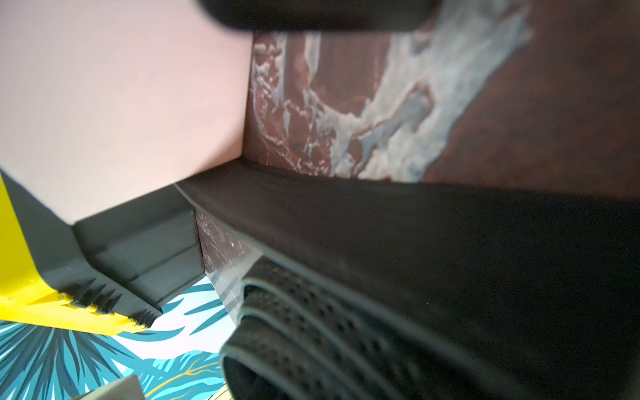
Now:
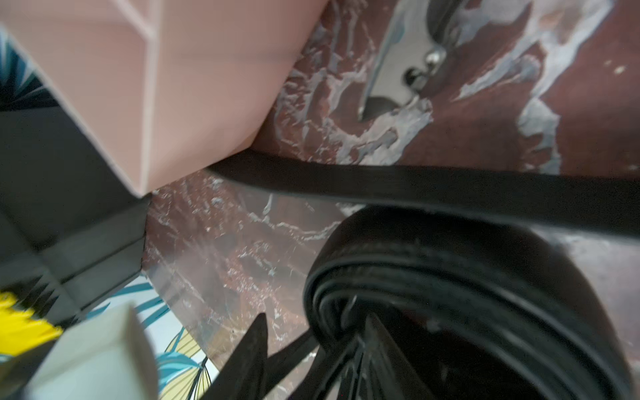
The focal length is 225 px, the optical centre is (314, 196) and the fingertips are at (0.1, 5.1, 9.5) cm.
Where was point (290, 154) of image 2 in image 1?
[278, 157]
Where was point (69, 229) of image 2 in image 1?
[117, 237]
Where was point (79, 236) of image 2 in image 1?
[127, 242]
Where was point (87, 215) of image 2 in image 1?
[133, 223]
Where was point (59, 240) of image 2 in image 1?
[110, 246]
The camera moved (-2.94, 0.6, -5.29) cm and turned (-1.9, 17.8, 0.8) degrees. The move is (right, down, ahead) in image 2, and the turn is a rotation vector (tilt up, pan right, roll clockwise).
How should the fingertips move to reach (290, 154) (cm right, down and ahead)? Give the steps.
Match in image 1: (278, 157)
Lens distortion: small
With the camera's turn undone = (278, 157) rotated by (1.9, -17.8, -0.8) degrees = (199, 146)
Shift in x = 199 − 290 = -91 px
Pixels from centre = 199 − 314 = -115 px
Depth = (focal length × move right − pixels from centre × move ahead) ÷ shift = (225 × (-2.94) − (-115) × (-5.29)) ÷ (-91) = (-661.5 − 608.35) ÷ (-91) = -1269.85 ÷ (-91) = 14.0 cm
Right of the camera ≈ -1.5 cm
Down from the camera ≈ -2.4 cm
Offset = (right, down, depth) − fingertips = (-1.5, -2.4, 14.0) − (0.1, 5.1, 9.5) = (-1.6, -7.5, 4.5) cm
Between the fingers? no
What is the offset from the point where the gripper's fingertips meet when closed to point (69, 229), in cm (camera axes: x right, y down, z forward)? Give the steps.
Match in image 1: (117, 237)
Lens distortion: small
With the camera's turn undone = (117, 237) rotated by (1.9, -17.8, -0.8) degrees = (-57, 251)
Shift in x = -57 − 69 = -126 px
Pixels from centre = -57 − 314 = -371 px
Depth = (focal length × move right − pixels from centre × move ahead) ÷ shift = (225 × (-2.94) − (-371) × (-5.29)) ÷ (-126) = (-661.5 − 1962.59) ÷ (-126) = -2624.09 ÷ (-126) = 20.8 cm
Right of the camera ≈ -22.8 cm
Down from the camera ≈ 2.9 cm
Offset = (right, down, depth) − fingertips = (-22.8, 2.9, 20.8) − (0.1, 5.1, 9.5) = (-22.9, -2.2, 11.3) cm
Between the fingers? no
